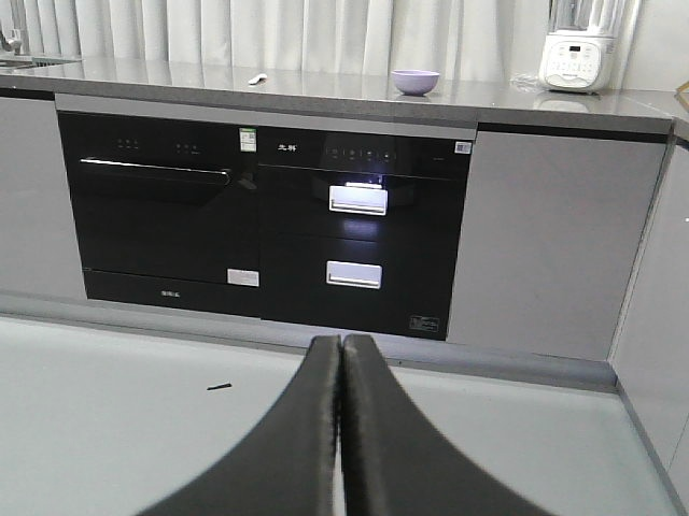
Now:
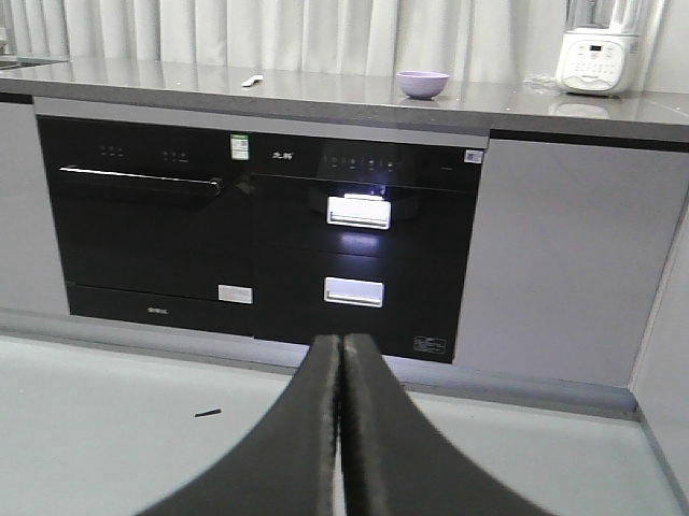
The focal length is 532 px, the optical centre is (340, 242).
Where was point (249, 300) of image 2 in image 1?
[256, 283]
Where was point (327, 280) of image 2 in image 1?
[329, 263]
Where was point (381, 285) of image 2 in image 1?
[379, 268]
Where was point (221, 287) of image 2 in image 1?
[230, 271]
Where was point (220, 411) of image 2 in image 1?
[230, 385]
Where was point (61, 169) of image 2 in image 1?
[81, 160]
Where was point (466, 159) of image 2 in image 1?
[456, 150]
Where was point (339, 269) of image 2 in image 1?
[340, 253]
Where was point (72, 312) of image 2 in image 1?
[89, 296]
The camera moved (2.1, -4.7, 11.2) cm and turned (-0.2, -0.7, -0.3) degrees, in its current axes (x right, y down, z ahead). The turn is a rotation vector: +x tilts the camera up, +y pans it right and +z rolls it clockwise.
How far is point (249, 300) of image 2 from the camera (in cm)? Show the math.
Match in image 1: (256, 283)
Lens distortion: small
With the camera's turn undone = (256, 283) rotated by (0.2, 0.7, 0.3) degrees = (262, 281)
Parallax in y = 281 - 300 = -19 px
Pixels from centre = 281 - 242 = 39 px
Depth = (focal length * move down - pixels from centre * move ahead) / parallax = (532 * (-4.7) - 39 * 11.2) / (-19) = (-2500.4 - 436.8) / (-19) = -2937.2 / (-19) = 154.6 cm
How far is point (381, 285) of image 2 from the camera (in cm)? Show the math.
Match in image 1: (379, 268)
Lens distortion: small
With the camera's turn undone = (379, 268) rotated by (0.2, 0.7, 0.3) degrees = (385, 266)
Parallax in y = 266 - 285 = -19 px
Pixels from centre = 266 - 242 = 24 px
Depth = (focal length * move down - pixels from centre * move ahead) / parallax = (532 * (-4.7) - 24 * 11.2) / (-19) = (-2500.4 - 268.8) / (-19) = -2769.2 / (-19) = 145.7 cm
